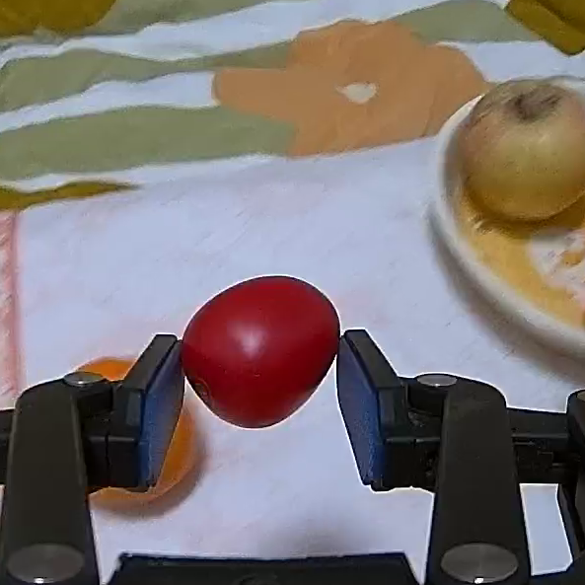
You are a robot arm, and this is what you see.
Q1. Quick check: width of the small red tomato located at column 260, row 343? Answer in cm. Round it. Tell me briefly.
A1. Around 3 cm, I'd say.

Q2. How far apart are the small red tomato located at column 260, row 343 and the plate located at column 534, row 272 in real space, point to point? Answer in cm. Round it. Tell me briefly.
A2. Approximately 25 cm.

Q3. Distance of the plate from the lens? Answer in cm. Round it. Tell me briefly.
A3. 35 cm from the camera.

